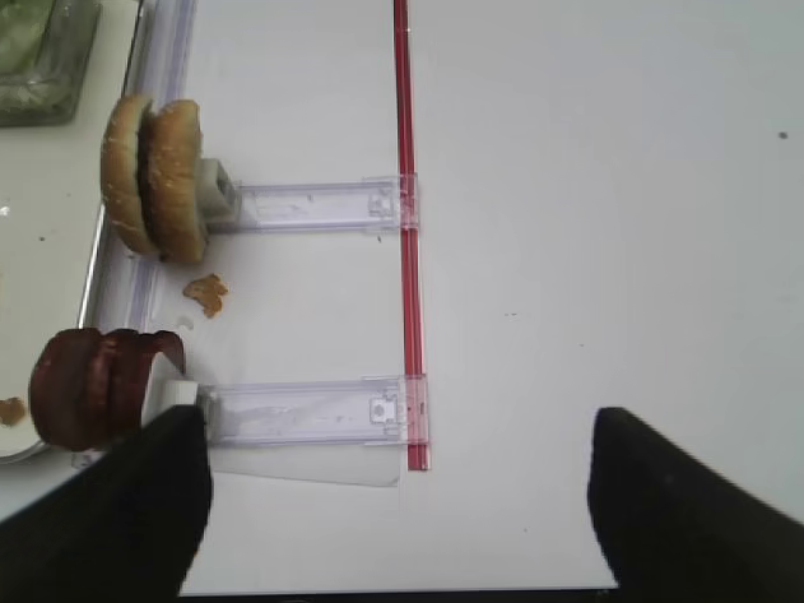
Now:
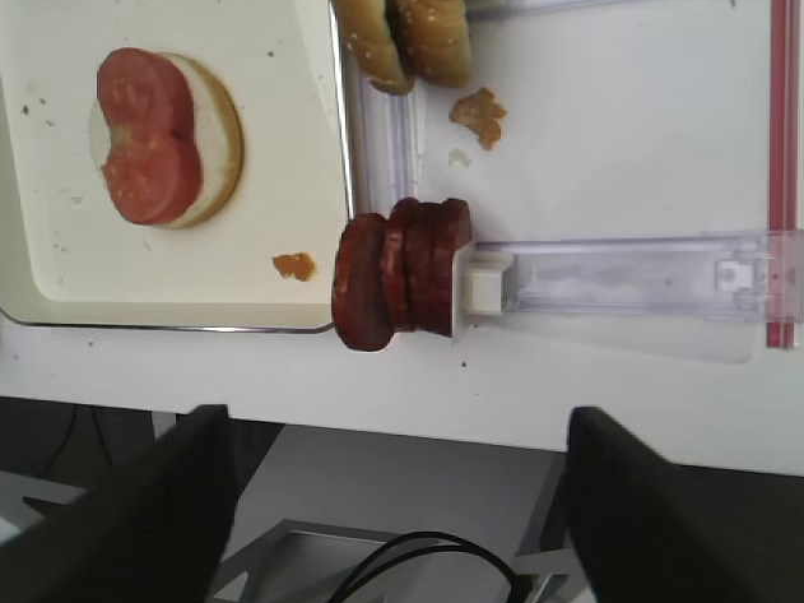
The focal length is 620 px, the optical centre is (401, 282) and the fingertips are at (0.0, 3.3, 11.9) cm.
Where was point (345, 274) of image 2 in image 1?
[52, 351]
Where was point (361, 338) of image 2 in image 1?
[54, 421]
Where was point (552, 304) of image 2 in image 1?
[246, 439]
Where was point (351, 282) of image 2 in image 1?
[56, 360]
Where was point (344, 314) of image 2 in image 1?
[42, 388]
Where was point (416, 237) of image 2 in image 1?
[127, 348]
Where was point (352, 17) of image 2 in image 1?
[111, 171]
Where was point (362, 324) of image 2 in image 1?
[58, 408]
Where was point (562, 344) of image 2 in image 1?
[251, 478]
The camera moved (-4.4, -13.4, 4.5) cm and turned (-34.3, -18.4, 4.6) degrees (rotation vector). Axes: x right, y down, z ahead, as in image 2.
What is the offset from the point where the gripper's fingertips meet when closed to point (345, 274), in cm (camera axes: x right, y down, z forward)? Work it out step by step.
Match in image 1: (52, 351)
Lens distortion: small
Without the rotation = (52, 351) rotated by (34.3, 18.4, -4.6) degrees = (254, -13)
Shift in y = -13 - 274 = -287 px
Pixels from centre = -13 - 282 = -295 px
Depth = (focal length × move down - pixels from centre × move ahead) / shift = (620 × (-13.4) - (-295) × 4.5) / (-287) = (-8308 - (-1327.5)) / (-287) = -6980.5 / (-287) = 24.3 cm
Right of the camera = (x - centre x) × depth / focal length = (345 - 401) × 24.3 / 620 = -2.2 cm
Down from the camera = (y - centre y) × depth / focal length = (274 - 282) × 24.3 / 620 = -0.3 cm
From the fingertips = (right, down, depth) - fingertips = (-2.2, -0.3, 24.3) - (0.0, 3.3, 11.9) = (-2.2, -3.6, 12.4) cm
If I closed now, would that point be between the fingertips? no
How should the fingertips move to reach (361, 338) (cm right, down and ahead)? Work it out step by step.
Match in image 1: (54, 421)
Lens distortion: small
Without the rotation = (54, 421) rotated by (34.3, 18.4, -4.6) degrees = (275, 57)
Shift in y = 57 - 338 = -281 px
Pixels from centre = 57 - 282 = -225 px
Depth = (focal length × move down - pixels from centre × move ahead) / shift = (620 × (-13.4) - (-225) × 4.5) / (-281) = (-8308 - (-1012.5)) / (-281) = -7295.5 / (-281) = 26.0 cm
Right of the camera = (x - centre x) × depth / focal length = (361 - 401) × 26.0 / 620 = -1.7 cm
Down from the camera = (y - centre y) × depth / focal length = (338 - 282) × 26.0 / 620 = 2.3 cm
From the fingertips = (right, down, depth) - fingertips = (-1.7, 2.3, 26.0) - (0.0, 3.3, 11.9) = (-1.7, -1.0, 14.1) cm
If I closed now, would that point be between the fingertips? no
